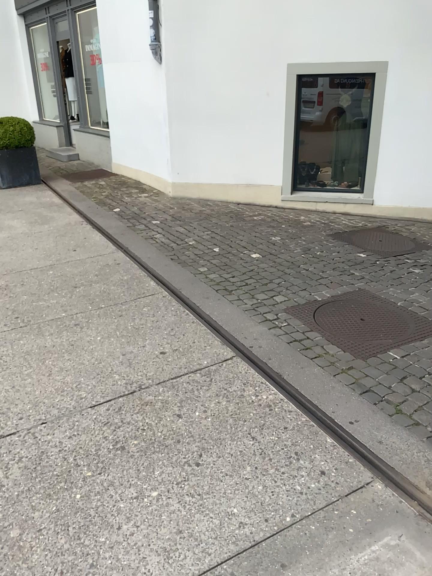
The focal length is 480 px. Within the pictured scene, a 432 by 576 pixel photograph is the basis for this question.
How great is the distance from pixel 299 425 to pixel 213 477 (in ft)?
1.69

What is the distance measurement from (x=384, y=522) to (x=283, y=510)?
0.38 meters

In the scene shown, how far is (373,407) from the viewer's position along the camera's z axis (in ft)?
7.99

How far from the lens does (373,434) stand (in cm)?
225

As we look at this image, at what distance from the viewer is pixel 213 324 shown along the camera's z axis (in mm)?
3307

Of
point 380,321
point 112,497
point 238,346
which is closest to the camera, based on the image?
point 112,497

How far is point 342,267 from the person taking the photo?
4336 millimetres

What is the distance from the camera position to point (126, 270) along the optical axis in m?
4.22

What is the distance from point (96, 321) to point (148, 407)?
1.07 m

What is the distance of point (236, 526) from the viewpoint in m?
1.82

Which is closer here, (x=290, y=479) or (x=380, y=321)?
(x=290, y=479)

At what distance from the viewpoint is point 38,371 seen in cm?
284

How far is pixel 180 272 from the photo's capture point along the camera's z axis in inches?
163

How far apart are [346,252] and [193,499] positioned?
333cm

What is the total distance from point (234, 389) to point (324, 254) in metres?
2.41

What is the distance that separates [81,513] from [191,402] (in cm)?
79

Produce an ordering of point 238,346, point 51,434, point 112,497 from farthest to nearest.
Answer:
point 238,346 → point 51,434 → point 112,497

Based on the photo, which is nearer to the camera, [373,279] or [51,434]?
[51,434]

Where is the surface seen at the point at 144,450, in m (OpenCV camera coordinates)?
(-0.33, 0.77, 2.21)

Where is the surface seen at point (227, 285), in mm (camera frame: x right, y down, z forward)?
(99, 33, 3902)

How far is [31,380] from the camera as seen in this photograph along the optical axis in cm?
276

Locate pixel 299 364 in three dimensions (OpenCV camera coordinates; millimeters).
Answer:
(496, 488, 2830)

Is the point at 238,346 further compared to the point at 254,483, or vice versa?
the point at 238,346
